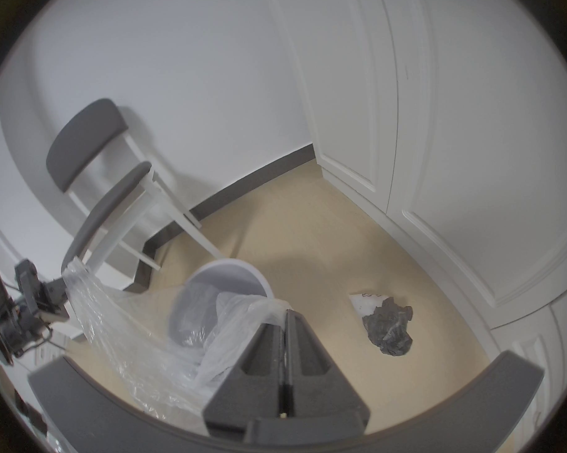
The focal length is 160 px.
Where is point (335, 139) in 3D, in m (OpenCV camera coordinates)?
(0.165, -0.275, 0.455)

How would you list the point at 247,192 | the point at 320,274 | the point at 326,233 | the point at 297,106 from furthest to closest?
the point at 247,192, the point at 297,106, the point at 326,233, the point at 320,274

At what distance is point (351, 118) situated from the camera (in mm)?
336

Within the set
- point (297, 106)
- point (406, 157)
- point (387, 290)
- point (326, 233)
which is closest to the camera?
point (406, 157)

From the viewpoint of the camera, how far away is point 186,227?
16.62 inches

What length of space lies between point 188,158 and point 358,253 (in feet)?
2.649

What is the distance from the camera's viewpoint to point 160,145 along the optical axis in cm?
55.6

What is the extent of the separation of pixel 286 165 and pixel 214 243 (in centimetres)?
56.3

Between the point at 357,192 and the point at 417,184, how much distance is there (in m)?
0.262

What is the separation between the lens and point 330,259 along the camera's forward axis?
0.481m

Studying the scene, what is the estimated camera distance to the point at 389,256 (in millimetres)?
418

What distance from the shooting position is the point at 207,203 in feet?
2.717

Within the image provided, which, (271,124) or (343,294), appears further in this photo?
(271,124)

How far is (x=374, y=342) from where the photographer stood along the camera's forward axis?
0.704ft

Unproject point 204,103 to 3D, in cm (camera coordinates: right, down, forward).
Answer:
(-33.0, -51.9, 52.9)

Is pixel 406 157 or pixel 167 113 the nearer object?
pixel 406 157

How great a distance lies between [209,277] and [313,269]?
0.302 m

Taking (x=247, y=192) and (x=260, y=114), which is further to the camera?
(x=247, y=192)

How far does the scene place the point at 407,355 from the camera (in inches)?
9.62

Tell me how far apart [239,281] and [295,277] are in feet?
0.661

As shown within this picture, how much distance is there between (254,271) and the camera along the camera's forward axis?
0.252m

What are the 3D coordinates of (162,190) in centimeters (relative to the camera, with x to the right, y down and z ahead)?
(-55.7, -17.0, 61.9)

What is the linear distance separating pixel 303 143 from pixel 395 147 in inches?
25.29
